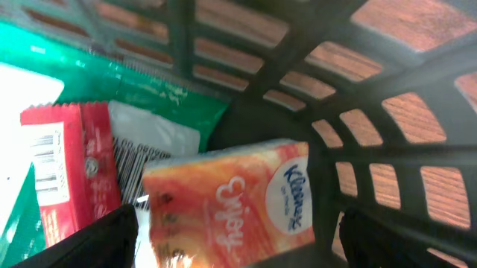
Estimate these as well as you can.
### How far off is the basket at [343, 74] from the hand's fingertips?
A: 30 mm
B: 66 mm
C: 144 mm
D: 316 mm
B

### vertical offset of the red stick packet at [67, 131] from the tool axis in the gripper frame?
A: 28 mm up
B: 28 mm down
A

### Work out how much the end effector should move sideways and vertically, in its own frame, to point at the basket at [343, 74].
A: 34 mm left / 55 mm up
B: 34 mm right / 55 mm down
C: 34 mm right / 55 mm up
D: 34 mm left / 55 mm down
C

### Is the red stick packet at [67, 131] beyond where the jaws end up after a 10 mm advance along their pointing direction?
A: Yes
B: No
A

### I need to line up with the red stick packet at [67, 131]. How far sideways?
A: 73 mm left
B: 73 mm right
A

